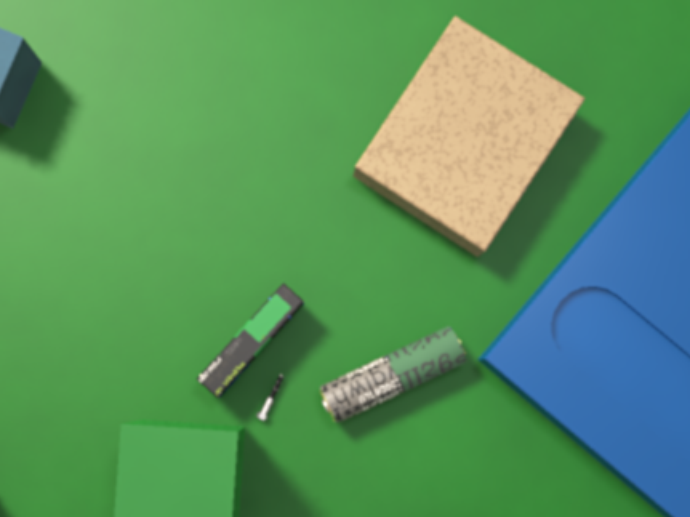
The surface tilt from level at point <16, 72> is 89°.
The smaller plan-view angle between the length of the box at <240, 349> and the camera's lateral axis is 48°.
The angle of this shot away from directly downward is 8°.
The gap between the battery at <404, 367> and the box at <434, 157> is 0.036 meters.
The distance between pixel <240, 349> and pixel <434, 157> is 0.121 meters.
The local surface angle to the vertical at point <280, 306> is 90°.
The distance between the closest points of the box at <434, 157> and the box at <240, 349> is 0.061 meters.
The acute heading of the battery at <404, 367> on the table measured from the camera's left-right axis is 26°.
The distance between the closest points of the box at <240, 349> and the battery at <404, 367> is 0.031 meters.
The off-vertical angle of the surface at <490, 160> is 90°.
